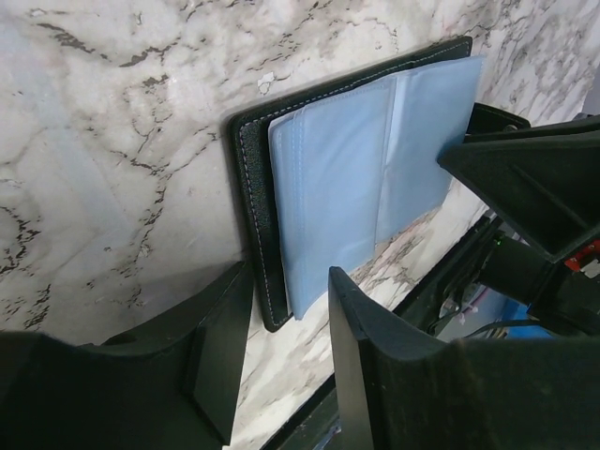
What's the 3D distance the spot at pixel column 186, row 204 to the spot at pixel column 160, row 241, in meters?
Answer:
Roughly 0.014 meters
What's the 3D distance the spot at pixel column 388, row 86 to the spot at pixel column 355, row 405, in meters?
Answer:
Roughly 0.132 meters
What's the 3D distance the spot at pixel column 574, row 122 to the spot at pixel column 370, row 29, in meters?
Answer:
Roughly 0.132 meters
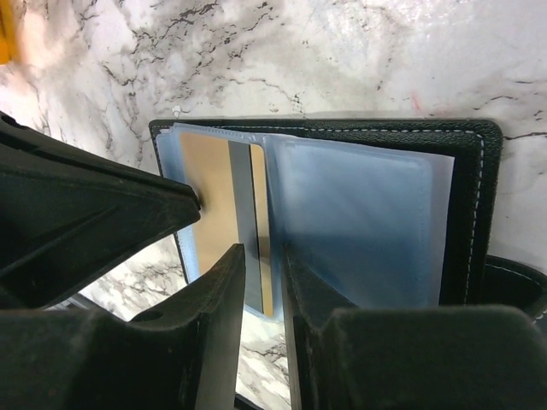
What's the 3D distance the spot at pixel column 496, row 183 to the spot at pixel column 335, row 168, in meters?
Answer:
Roughly 0.045 meters
What's the 3D distance the spot at pixel column 94, row 183 to the spot at pixel column 472, row 199, in meters?
Answer:
Roughly 0.132 meters
What's the 3D distance the spot at pixel column 20, row 88 to the spot at pixel column 502, row 131, in meters?
Answer:
Roughly 0.348 meters
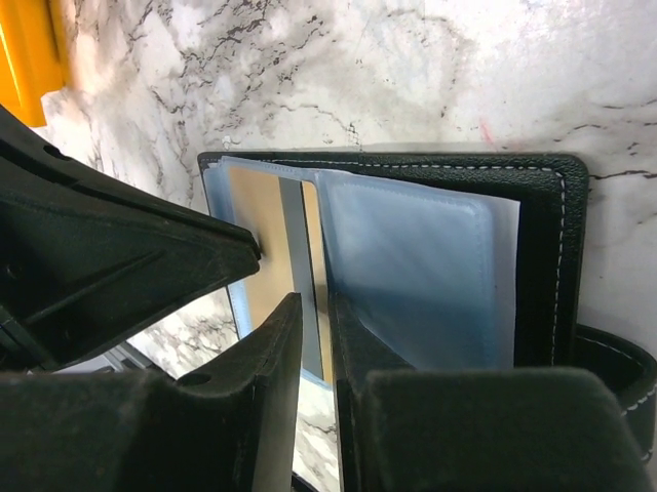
What's the 3D distance the spot at pixel column 441, row 424 to the spot at pixel column 501, row 300, in meters?
Answer:
Roughly 0.072 meters
What's the 3D distance the spot at pixel column 313, row 319 to the spot at pixel column 52, row 241, in meters?
Answer:
Roughly 0.094 meters
What's the 3D distance the spot at pixel column 20, row 89 to the spot at pixel column 275, row 256, in meters?
Answer:
Roughly 0.222 meters
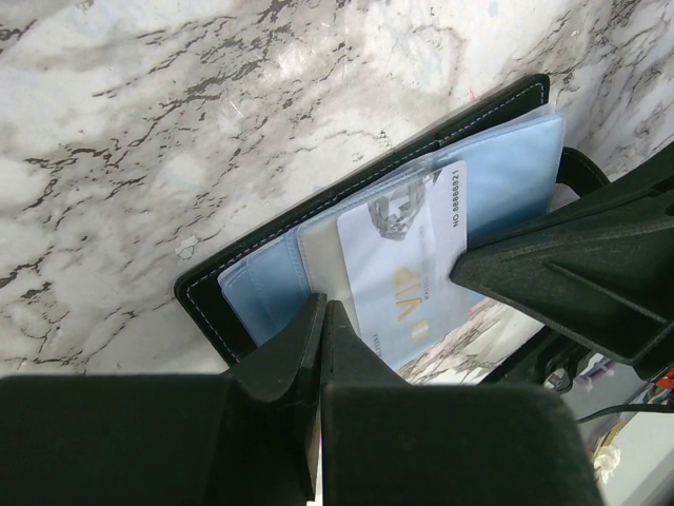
What's the 3D distance the spot at pixel column 343, row 137 to the spot at pixel column 353, row 239, in meters?
Answer:
Roughly 0.035 meters
What's the 3D distance the spot at pixel column 345, row 297 to the spot at pixel column 277, row 232, in meters?
Answer:
Roughly 0.041 meters
What's the 3D distance the spot at pixel column 577, row 382 to the spot at pixel column 383, row 355, in meters?
Answer:
Roughly 0.323 meters
